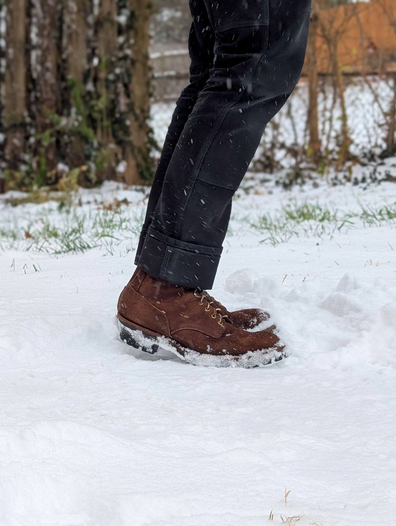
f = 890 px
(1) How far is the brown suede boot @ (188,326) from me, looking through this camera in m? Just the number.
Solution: 1.57
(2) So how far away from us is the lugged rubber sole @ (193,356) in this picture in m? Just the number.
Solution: 1.56
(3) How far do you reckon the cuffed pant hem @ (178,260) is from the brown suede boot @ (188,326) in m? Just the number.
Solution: 0.13
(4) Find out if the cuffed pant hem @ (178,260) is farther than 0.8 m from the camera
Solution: Yes
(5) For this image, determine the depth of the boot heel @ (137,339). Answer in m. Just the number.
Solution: 1.59
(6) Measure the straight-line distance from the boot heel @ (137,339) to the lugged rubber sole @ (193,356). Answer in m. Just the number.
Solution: 0.11
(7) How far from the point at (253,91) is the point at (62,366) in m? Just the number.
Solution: 0.56
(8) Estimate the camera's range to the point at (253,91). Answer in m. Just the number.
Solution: 1.50
